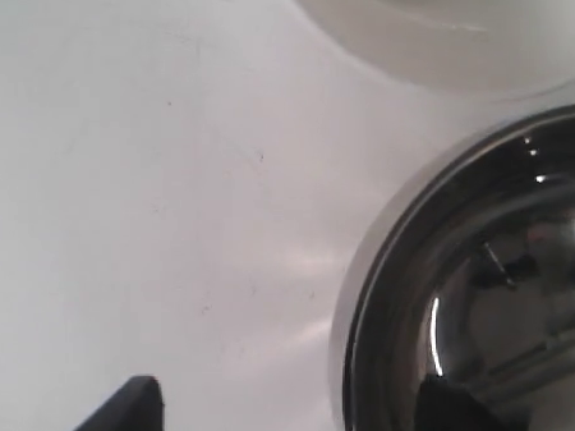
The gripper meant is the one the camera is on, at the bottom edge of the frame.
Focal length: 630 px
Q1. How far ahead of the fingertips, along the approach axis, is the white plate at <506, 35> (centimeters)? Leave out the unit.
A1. 8.8

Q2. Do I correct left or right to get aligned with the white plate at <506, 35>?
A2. right

